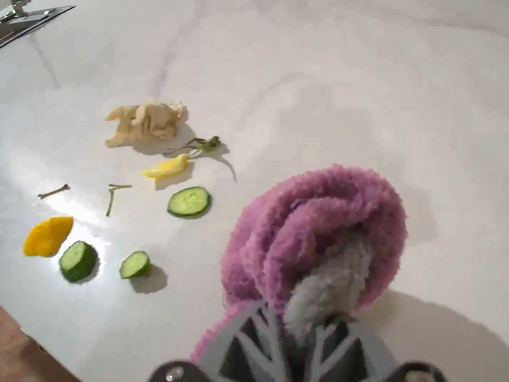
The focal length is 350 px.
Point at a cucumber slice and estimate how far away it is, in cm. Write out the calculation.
Pixel: (189, 201)
Opposite edges: (167, 208), (210, 196)
Apparent size = sqrt((210 - 167)^2 + (208 - 196)^2) = 45 px
Real size ≈ 3.2 cm
Depth = focal length * real size / apparent size = 350 * 3.2 / 45 = 24.9 cm
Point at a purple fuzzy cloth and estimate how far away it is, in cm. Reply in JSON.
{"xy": [300, 220], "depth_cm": 9.5}
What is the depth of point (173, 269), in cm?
20.9
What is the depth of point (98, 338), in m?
0.181
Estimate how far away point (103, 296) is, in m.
0.199
